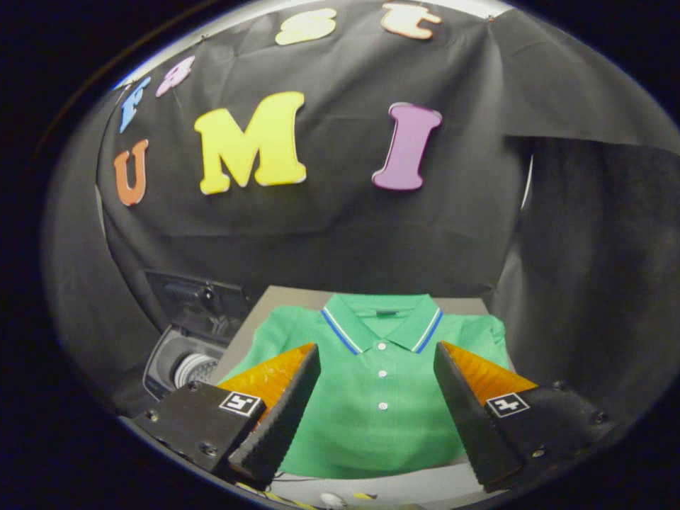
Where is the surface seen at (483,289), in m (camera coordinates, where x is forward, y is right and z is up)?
(0.608, 0.445, -0.126)

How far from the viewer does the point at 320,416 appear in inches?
5.77

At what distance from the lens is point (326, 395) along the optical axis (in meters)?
0.17

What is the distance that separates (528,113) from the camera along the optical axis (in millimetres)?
277

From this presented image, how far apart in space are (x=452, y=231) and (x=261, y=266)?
606 mm

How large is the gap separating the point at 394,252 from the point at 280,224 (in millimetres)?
350

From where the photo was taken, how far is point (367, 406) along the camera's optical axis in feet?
0.50

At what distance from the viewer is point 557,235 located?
13.70 inches

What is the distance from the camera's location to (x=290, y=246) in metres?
0.69

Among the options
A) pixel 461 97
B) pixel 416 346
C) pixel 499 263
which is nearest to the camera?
pixel 416 346

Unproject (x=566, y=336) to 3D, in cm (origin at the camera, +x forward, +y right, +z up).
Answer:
(28.7, 50.3, -22.3)

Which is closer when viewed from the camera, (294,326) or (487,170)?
(294,326)

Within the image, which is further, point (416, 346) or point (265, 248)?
point (265, 248)

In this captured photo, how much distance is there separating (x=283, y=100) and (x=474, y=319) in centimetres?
70.2

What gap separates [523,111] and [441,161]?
0.950ft

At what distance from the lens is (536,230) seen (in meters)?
0.42

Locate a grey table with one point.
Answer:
[418, 489]

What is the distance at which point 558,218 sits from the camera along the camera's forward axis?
33.7 cm
